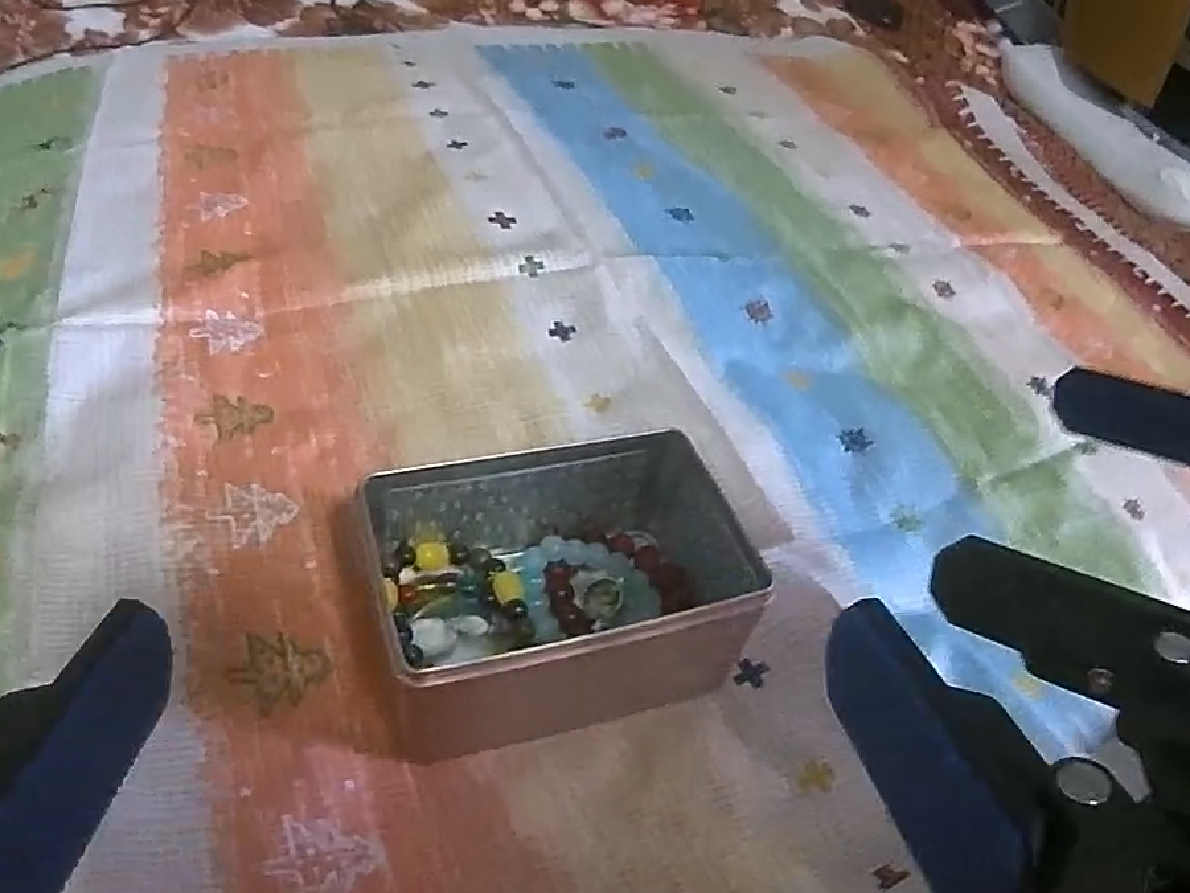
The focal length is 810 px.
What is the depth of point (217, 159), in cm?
57.9
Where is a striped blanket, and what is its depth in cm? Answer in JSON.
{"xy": [53, 344], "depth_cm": 41.8}
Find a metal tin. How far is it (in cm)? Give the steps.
Pixel: (648, 482)
Edges: (537, 450), (599, 721)
Size in pixels = √((599 - 537)² + (721 - 450)²) = 278 px
Real size ≈ 11.2 cm
Depth = focal length × real size / size in pixels = 810 × 11.2 / 278 = 32.6 cm
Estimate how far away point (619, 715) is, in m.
0.305
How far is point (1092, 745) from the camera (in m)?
0.288
